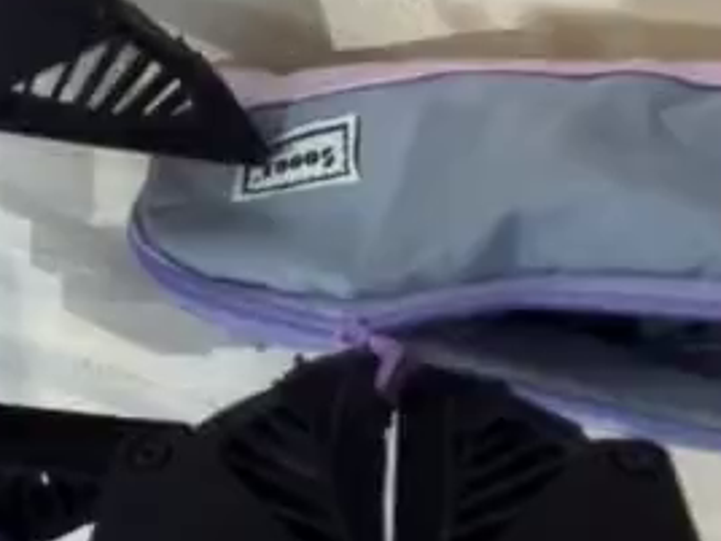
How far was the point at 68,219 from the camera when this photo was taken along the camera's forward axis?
15.04 inches

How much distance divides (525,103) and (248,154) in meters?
0.079

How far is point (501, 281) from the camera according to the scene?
0.770 ft

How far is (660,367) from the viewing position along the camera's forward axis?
0.786 ft

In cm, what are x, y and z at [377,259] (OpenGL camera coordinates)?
(0.5, 0.3, -25.2)

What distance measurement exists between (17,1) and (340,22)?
4.46 inches

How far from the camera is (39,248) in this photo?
1.289ft

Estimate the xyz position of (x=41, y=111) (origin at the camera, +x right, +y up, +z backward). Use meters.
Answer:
(-0.082, 0.041, -0.259)

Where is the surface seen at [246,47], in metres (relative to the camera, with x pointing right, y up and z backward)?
(-0.037, 0.073, -0.328)

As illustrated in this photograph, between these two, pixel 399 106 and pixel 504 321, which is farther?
pixel 399 106

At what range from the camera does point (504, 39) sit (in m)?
0.303

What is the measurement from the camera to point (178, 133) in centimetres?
27.2

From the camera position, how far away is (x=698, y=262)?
0.726 feet

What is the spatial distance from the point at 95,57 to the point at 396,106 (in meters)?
0.081

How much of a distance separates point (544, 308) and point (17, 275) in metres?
0.249

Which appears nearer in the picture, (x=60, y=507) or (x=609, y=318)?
(x=609, y=318)

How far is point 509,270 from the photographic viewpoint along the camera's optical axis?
0.236 metres

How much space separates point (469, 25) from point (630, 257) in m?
0.109

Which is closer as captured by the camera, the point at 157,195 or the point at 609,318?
the point at 609,318

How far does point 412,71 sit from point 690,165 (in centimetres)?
8.4

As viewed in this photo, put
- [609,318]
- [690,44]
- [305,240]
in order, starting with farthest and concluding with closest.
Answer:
1. [690,44]
2. [305,240]
3. [609,318]

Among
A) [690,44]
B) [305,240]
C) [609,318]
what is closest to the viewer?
[609,318]

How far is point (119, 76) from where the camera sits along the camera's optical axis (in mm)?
262
